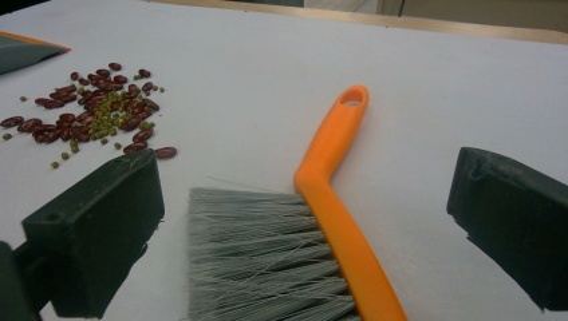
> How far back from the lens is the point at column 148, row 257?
0.145m
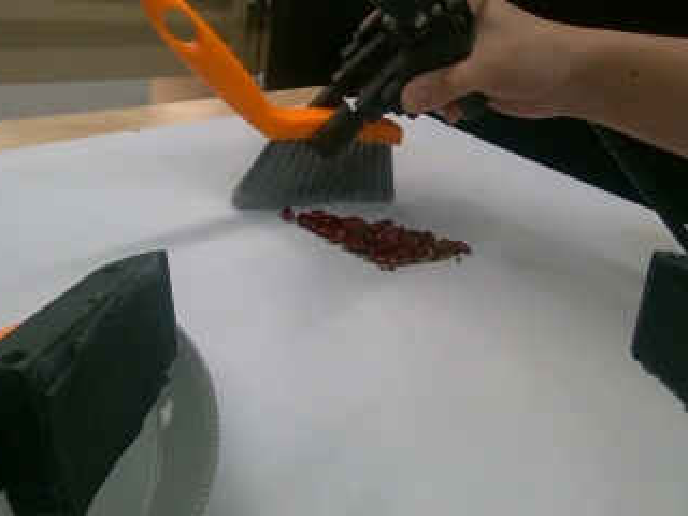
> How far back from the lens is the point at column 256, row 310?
0.265m
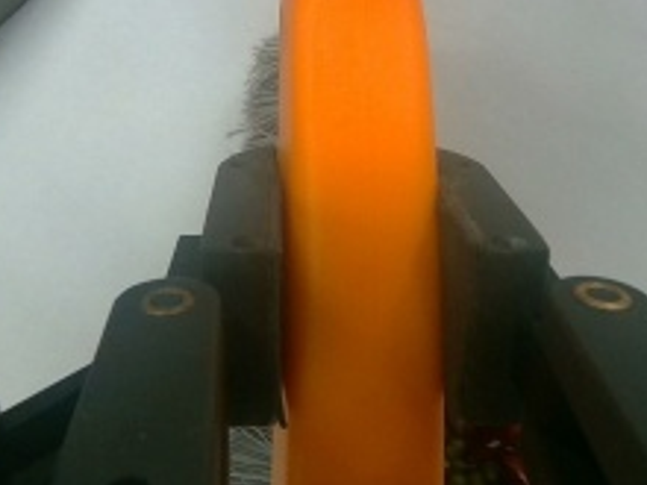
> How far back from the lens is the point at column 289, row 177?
0.086m
